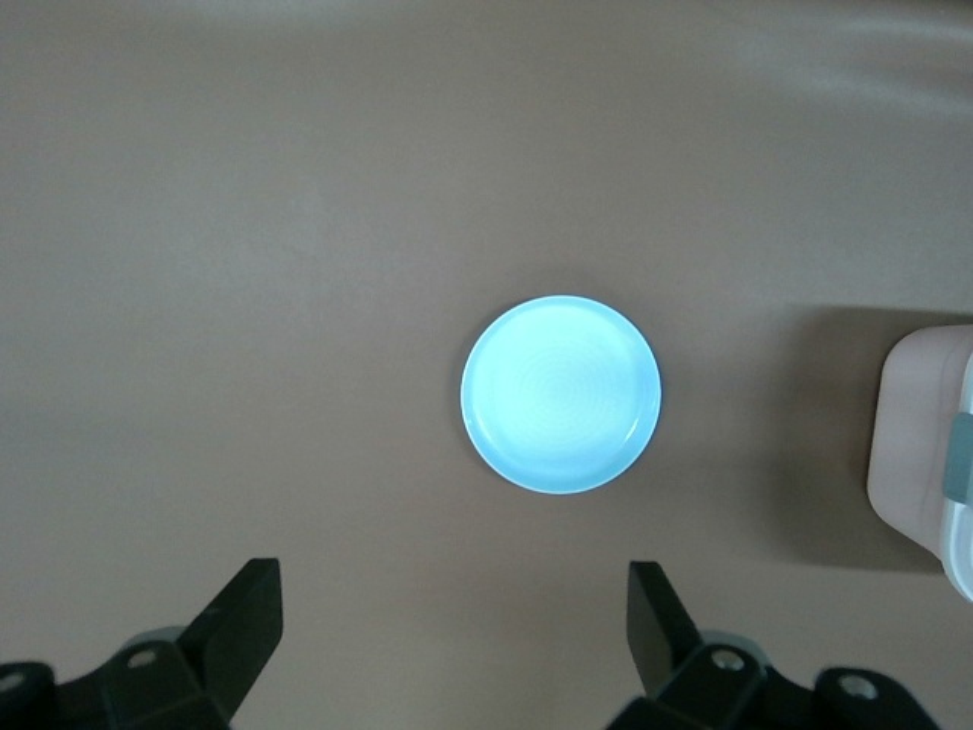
What lateral correction lines the TCP up with the light blue plate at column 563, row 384? No need to be exact.
0.08 m right, approximately.
